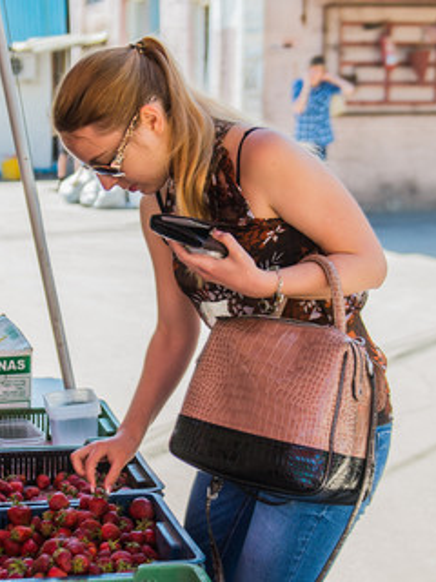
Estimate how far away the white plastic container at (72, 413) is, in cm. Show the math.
Edge pixels: (76, 388), (76, 445)
Physical size ≈ 18.3 cm
Size in the image = 445 - 388 = 57 px
Focal length ≈ 1000 px
Distance from the camera = focal length · physical size / size in the image = 1000 · 18.3 / 57 = 321.1 cm
